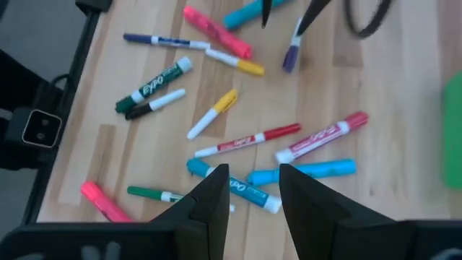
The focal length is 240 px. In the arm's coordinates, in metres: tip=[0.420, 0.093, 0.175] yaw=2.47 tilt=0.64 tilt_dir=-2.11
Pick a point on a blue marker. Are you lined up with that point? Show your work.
Blue marker: pixel (242, 189)
Spot straight below the gripper: (255, 186)
Gap right in the image ≈ -0.016 m
Gap up in the image ≈ -0.002 m
Image right, in the arm's axes = (cos(yaw), sin(yaw)) = (cos(2.47), sin(2.47)) = (-0.783, 0.622)
Image up, in the arm's axes = (-sin(yaw), cos(yaw)) = (-0.622, -0.783)
Move = gap right × image right + gap up × image up = -0.016 × (-0.783, 0.622) + (-0.002) × (-0.622, -0.783) = (0.014, -0.008) m
Target = tip + move = (0.420, 0.093) + (0.014, -0.008) = (0.434, 0.085) m
Length of the move = √(0.014² + (-0.008)²) = 0.016 m
Lined up (within 0.02 m)? 0.016 < 0.02, so yes
